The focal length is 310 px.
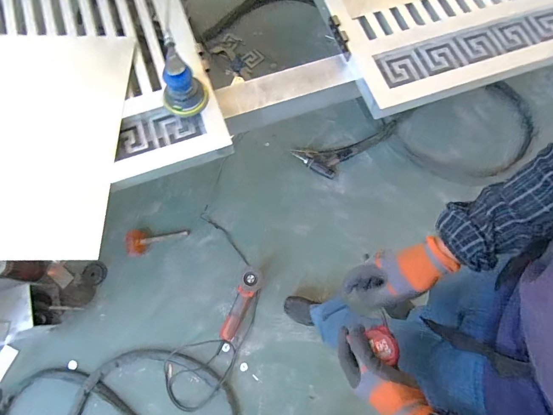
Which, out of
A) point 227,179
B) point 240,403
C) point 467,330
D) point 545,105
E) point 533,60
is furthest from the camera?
point 545,105

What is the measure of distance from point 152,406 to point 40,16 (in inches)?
51.08

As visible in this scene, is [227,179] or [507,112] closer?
[227,179]

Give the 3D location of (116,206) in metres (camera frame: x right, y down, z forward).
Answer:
(-0.647, -0.004, 1.244)

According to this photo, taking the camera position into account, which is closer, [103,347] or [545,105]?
[103,347]

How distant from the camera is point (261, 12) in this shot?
1.590m

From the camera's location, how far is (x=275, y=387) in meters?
1.129

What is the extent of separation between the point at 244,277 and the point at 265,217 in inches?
10.27

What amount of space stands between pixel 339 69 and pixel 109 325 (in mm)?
1208

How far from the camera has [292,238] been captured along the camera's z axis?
1264 mm

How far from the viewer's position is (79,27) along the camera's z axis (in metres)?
0.887

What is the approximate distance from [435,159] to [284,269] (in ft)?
2.779

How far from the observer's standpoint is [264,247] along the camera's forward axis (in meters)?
1.258

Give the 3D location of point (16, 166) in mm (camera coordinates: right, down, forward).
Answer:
(-666, -106, 789)

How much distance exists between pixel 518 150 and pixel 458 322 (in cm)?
127.6

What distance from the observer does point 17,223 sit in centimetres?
72.6

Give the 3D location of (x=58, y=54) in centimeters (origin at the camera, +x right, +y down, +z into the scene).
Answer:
(-60.6, -42.5, 85.6)

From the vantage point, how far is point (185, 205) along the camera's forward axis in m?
1.270

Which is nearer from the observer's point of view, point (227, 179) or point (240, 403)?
point (240, 403)

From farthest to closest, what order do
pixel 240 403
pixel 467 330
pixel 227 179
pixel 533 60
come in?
pixel 227 179
pixel 240 403
pixel 533 60
pixel 467 330

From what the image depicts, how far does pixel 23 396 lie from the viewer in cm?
109.4

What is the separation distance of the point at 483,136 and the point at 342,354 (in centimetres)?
138.5

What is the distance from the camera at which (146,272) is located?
48.16 inches
